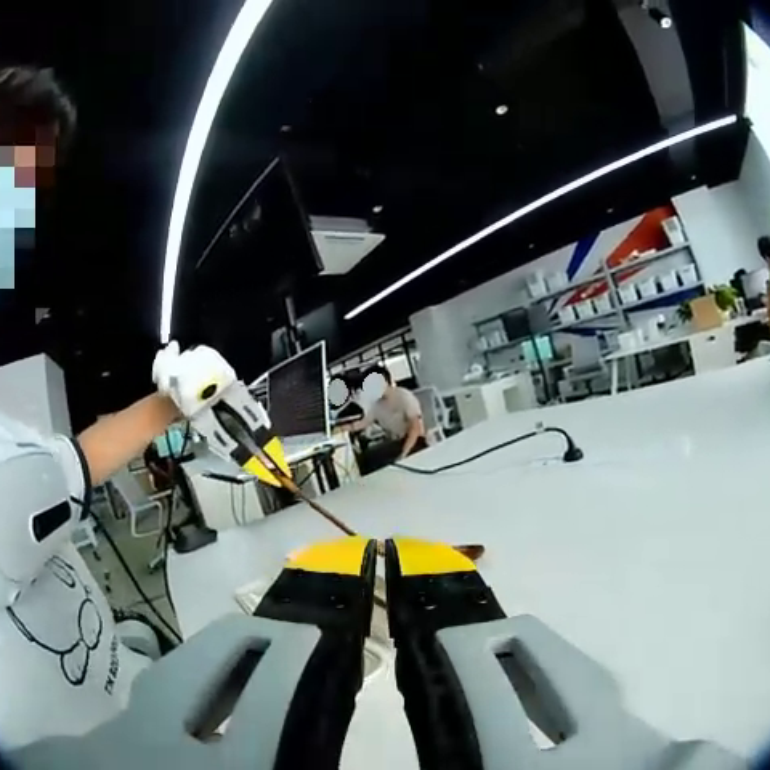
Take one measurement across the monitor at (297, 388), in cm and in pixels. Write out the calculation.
Actual size ~ 22.0 cm
Edge pixels: (296, 354), (299, 434)
Size in pixels = sqrt((299 - 296)**2 + (434 - 354)**2) = 80 px
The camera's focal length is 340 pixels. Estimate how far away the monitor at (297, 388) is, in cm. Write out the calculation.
Distance from the camera = focal length * actual size / size in pixels = 340 * 22.0 / 80 = 93.5 cm
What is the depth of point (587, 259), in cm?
404.9
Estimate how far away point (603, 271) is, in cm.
384.5
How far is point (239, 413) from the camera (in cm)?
38.0
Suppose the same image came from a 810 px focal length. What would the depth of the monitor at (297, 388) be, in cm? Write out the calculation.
Distance from the camera = focal length * actual size / size in pixels = 810 * 22.0 / 80 = 222.8 cm
